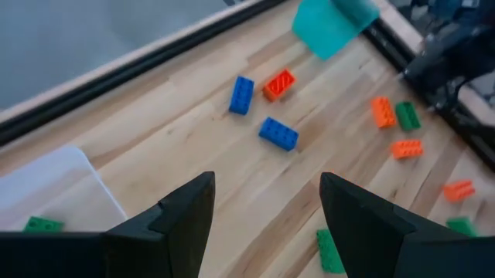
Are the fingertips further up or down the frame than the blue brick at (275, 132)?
down
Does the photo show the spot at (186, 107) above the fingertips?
yep
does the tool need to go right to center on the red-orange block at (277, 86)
yep
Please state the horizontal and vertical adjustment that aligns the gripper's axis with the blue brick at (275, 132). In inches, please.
right 1.3; down 3.0
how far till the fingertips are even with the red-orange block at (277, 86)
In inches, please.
14.5
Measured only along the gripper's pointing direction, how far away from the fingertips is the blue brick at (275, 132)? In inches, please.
12.2
